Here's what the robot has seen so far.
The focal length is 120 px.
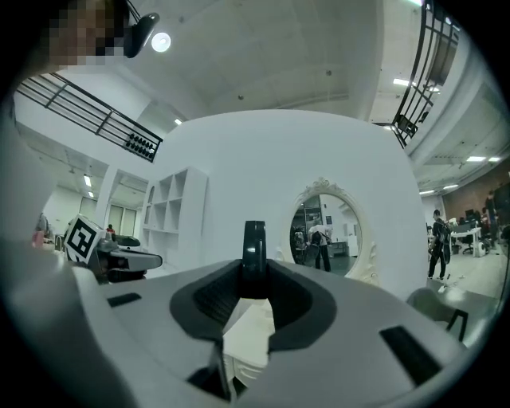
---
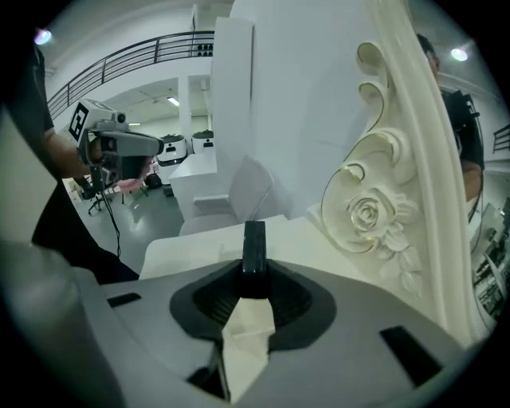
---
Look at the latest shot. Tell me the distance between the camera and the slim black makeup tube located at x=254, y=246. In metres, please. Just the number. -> 0.10
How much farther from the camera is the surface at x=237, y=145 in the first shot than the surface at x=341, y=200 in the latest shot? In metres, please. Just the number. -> 1.08
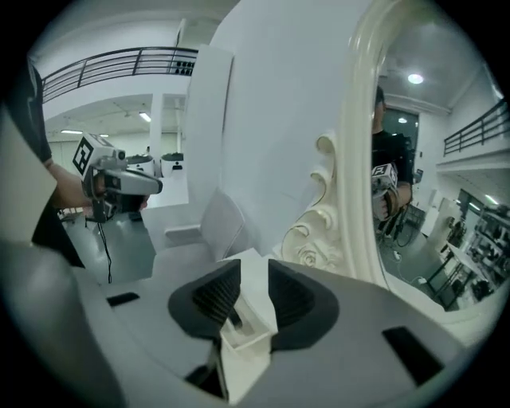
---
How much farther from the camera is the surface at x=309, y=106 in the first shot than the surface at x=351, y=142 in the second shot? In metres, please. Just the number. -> 3.64
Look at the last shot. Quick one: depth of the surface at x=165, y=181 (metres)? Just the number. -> 1.21
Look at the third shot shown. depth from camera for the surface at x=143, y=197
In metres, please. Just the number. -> 0.19
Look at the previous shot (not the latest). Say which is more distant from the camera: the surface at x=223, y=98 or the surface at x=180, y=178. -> surface at x=180, y=178
